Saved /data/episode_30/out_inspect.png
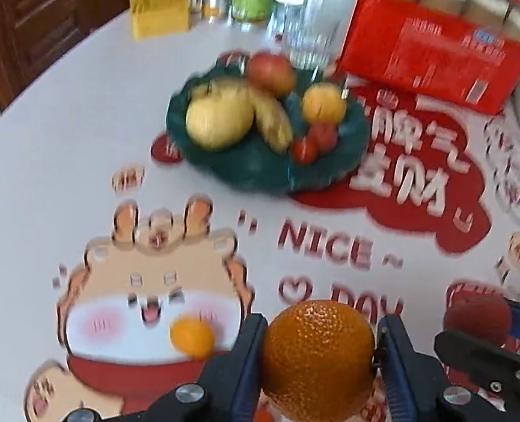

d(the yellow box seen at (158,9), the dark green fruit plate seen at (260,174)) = 391 millimeters.
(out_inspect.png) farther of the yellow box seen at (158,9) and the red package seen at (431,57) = The yellow box.
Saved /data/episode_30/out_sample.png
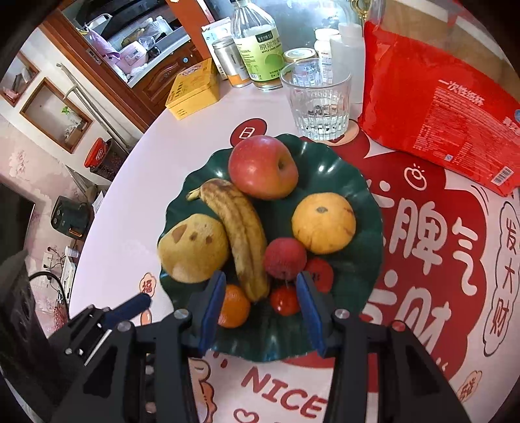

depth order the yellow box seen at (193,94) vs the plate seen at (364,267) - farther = The yellow box.
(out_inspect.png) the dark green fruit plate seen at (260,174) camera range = 396 millimeters.
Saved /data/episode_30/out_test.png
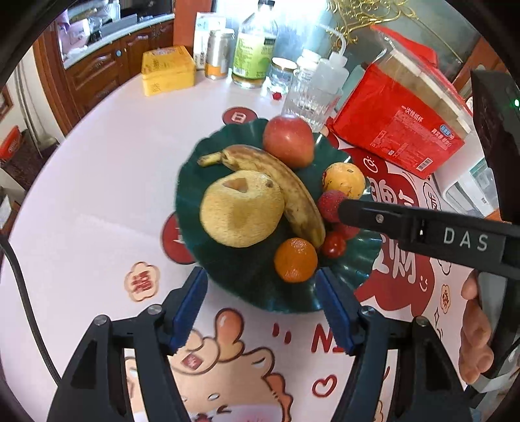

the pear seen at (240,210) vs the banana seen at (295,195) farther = The banana.
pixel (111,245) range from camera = 168 millimeters.
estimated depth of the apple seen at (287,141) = 200 millimeters.
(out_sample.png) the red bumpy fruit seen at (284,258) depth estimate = 153 millimeters.
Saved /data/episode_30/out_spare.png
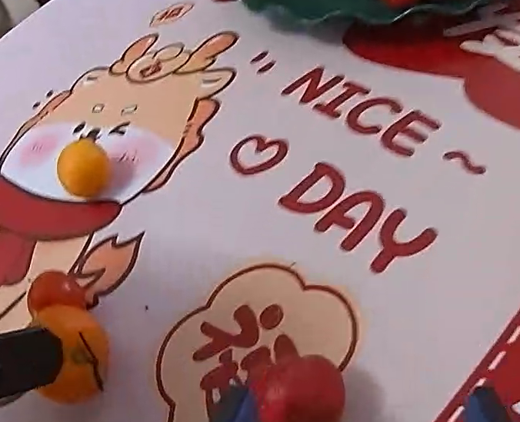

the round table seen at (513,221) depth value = 183 millimeters.
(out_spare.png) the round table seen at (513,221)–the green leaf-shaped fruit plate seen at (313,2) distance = 226 millimeters.
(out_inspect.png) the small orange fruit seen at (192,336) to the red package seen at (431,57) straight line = 480 millimeters.
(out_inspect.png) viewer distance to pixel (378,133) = 463 millimeters.
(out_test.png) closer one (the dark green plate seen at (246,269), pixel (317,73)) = The dark green plate seen at (246,269).
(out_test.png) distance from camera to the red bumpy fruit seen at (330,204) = 190 millimeters.
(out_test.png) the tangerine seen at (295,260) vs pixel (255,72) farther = Pixel (255,72).
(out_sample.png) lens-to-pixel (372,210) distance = 164 millimeters.
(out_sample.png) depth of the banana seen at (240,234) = 176 millimeters.
